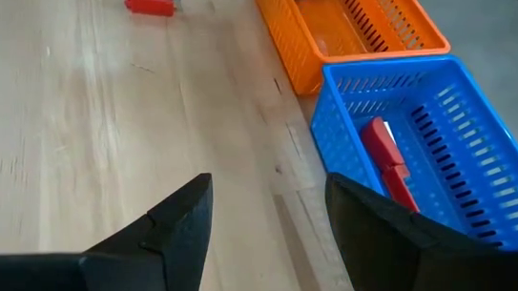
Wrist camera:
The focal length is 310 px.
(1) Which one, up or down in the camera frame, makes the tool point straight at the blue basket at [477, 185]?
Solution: down
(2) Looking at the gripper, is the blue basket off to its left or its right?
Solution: right
